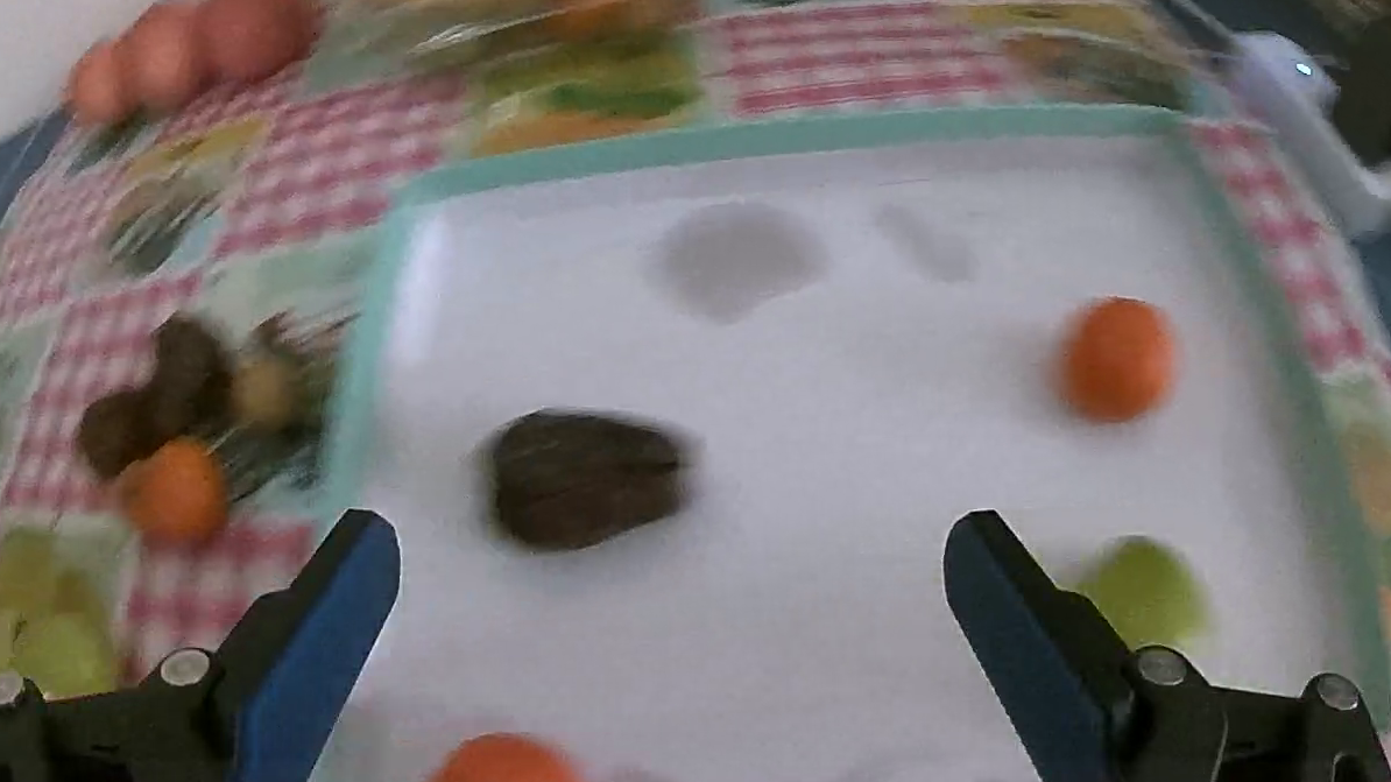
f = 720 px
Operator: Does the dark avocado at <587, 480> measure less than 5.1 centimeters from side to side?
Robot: Yes.
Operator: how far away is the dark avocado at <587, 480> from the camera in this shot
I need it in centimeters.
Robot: Roughly 16.9 centimeters.
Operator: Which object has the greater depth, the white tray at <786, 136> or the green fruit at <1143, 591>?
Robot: The white tray.
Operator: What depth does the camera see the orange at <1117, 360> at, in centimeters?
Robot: Roughly 16.5 centimeters.
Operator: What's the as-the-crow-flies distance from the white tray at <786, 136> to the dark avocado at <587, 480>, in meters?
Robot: Roughly 0.130 meters.
